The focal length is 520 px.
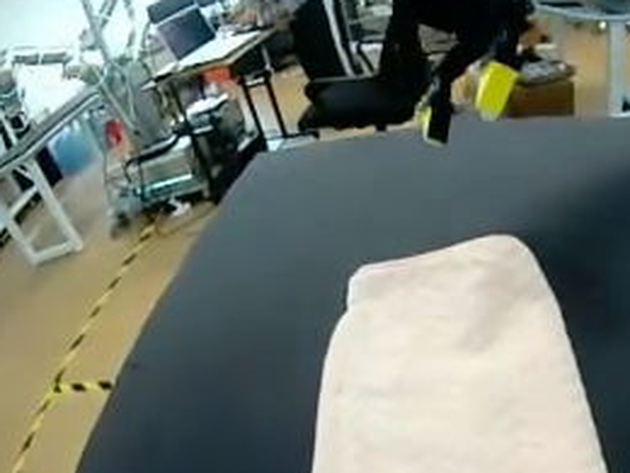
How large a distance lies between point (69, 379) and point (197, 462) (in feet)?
5.561

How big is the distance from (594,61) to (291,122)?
180.5cm

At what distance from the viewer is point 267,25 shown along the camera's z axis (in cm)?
221.2

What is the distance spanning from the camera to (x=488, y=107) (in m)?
0.366

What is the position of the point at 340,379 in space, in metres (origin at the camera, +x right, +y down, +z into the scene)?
(0.019, 0.115, 0.406)

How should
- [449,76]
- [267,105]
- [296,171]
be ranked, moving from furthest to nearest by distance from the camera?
1. [267,105]
2. [296,171]
3. [449,76]

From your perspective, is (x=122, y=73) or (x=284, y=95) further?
(x=284, y=95)

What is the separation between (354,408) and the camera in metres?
0.377

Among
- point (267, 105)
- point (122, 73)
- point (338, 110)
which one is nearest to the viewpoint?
point (338, 110)

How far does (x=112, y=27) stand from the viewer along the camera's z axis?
9.121ft

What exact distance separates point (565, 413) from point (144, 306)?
1902mm

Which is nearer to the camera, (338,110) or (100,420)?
(100,420)

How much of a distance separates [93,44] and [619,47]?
2.578 meters

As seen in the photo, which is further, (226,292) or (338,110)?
(338,110)

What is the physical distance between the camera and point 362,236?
1.880 ft

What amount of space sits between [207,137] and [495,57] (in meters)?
2.250

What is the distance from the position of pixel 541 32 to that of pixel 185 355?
295.6 cm

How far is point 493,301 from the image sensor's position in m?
0.403

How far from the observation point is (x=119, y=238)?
2588 millimetres

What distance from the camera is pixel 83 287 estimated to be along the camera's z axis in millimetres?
2336

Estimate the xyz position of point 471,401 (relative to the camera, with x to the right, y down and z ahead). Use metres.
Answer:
(0.110, 0.117, 0.339)

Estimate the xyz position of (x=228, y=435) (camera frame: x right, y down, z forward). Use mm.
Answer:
(-78, 159, 406)

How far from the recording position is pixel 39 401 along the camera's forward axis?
1786 mm
